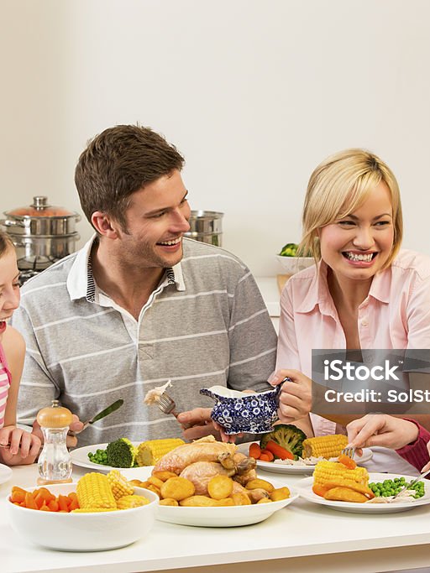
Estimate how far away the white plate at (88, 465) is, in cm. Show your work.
Endpoints: (71, 455), (152, 466)
Actual size: about 14.8 cm
Size in the image = sqrt((152 - 71)^2 + (466 - 455)^2) = 82 px
Focal length: about 2930 px
Depth = focal length * actual size / size in the image = 2930 * 14.8 / 82 = 528.8 cm
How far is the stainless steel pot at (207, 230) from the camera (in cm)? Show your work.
Endpoints: (186, 233), (222, 233)
Actual size: about 8.6 cm
Size in the image = 222 - 186 = 36 px
Depth = focal length * actual size / size in the image = 2930 * 8.6 / 36 = 699.9 cm
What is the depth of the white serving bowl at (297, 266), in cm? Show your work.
Endpoints: (276, 260), (314, 262)
Actual size: about 9.1 cm
Size in the image = sqrt((314 - 276)^2 + (262 - 260)^2) = 38 px
Depth = focal length * actual size / size in the image = 2930 * 9.1 / 38 = 701.7 cm
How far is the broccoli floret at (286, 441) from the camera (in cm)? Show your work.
Endpoints: (262, 436), (303, 448)
Actual size: about 7.8 cm
Size in the image = sqrt((303 - 262)^2 + (448 - 436)^2) = 43 px
Depth = focal length * actual size / size in the image = 2930 * 7.8 / 43 = 531.5 cm
